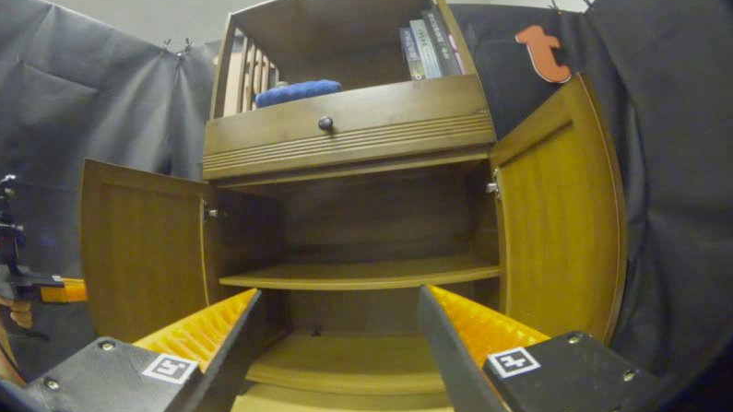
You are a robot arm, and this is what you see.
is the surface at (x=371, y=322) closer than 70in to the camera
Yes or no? Yes
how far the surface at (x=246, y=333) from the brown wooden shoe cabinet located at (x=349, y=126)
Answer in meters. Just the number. 0.428
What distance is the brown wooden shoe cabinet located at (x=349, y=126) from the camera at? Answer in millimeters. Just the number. 482
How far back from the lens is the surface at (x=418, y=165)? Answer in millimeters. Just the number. 474
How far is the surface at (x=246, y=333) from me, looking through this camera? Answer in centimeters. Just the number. 11.6
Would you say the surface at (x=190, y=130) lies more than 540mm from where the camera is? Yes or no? Yes
